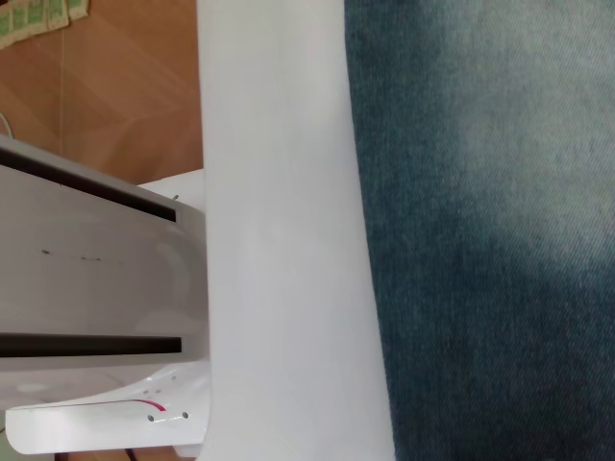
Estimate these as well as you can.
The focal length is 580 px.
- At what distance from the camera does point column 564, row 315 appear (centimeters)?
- Its depth is about 20.1 cm.
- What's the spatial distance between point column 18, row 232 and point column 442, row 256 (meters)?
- It's about 0.375 m.
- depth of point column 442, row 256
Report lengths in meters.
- Somewhere near 0.218 m.
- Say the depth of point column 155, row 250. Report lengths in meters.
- That's 0.627 m.
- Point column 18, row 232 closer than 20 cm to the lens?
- nope
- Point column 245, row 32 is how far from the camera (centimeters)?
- The depth is 27.1 cm.
